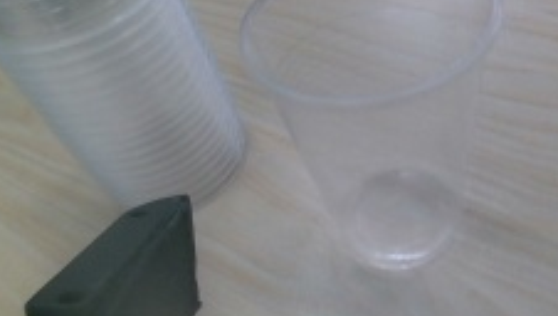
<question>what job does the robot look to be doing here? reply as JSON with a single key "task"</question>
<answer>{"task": "handling clear cups, possibly stacking or unstacking them"}</answer>
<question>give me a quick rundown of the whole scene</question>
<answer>A clear, empty cup stands on a pale wood-grain surface, to the right of a stack of similar clear cups. A dark gripper finger pokes in at the lower left. The image is a bit blurry and washed out.</answer>
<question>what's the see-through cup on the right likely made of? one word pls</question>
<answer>plastic</answer>
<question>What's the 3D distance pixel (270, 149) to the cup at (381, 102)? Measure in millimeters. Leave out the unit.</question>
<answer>124</answer>
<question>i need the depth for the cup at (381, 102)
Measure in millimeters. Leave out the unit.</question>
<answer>132</answer>
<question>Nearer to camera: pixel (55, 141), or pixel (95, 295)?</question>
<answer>pixel (95, 295)</answer>
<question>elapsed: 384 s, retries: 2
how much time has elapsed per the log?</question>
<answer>384 s</answer>
